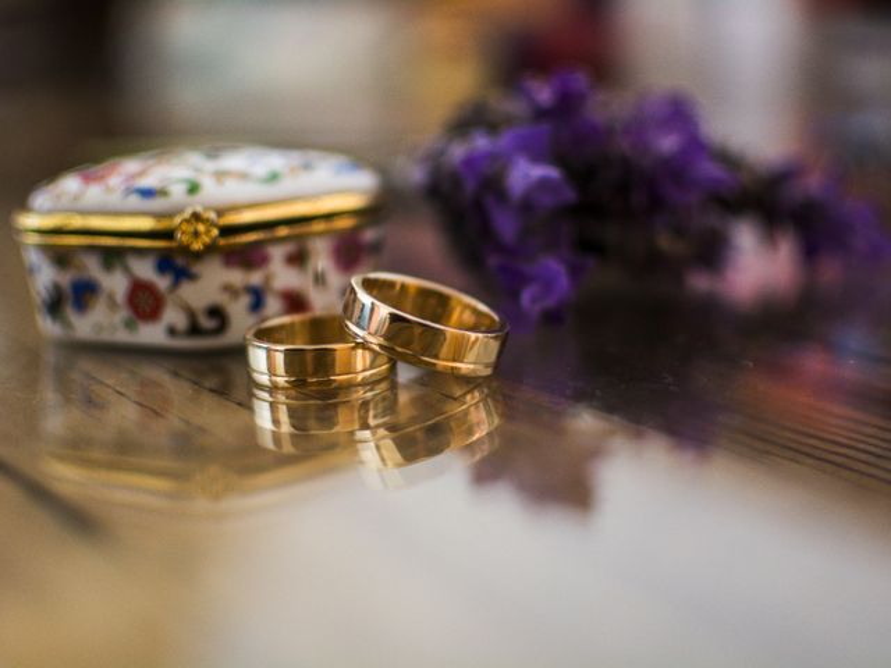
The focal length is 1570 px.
whats closer to the camera the spot at <787, 188> or the thick gold band ring at <423, 323>
=> thick gold band ring at <423, 323>
The trinket box lid — depth in cm?
=> 23.6
How much further from the camera does the spot at <92, 315> appear to be than the spot at <255, 493> in cm?
=> 5.5
What's the distance between the trinket box lid at <199, 198> and the thick gold band ring at <423, 323> in cm?
=> 4.3
